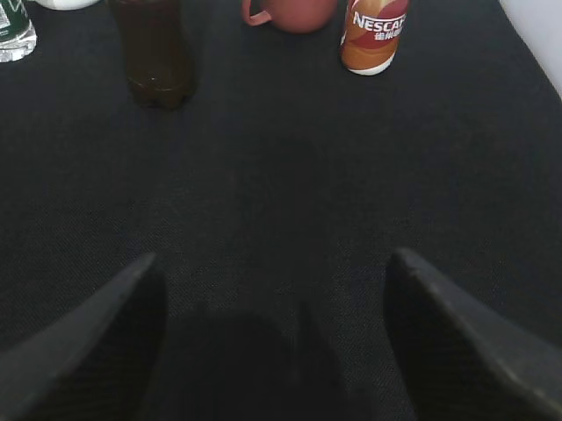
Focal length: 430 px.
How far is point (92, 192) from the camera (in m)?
0.30
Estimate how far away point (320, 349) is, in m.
0.24
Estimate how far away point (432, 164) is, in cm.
32.8
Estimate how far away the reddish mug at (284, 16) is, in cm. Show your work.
Actual span ≈ 8.5 cm
Opposite edges: (242, 16), (332, 16)
Apparent span = 332 - 242 = 90 px
Depth = focal length × actual span / apparent span = 430 × 8.5 / 90 = 40.6 cm
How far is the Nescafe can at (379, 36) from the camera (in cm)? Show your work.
Actual span ≈ 4.7 cm
Opposite edges: (345, 30), (399, 40)
Apparent span = √((399 - 345)² + (40 - 30)²) = 55 px
Depth = focal length × actual span / apparent span = 430 × 4.7 / 55 = 36.7 cm
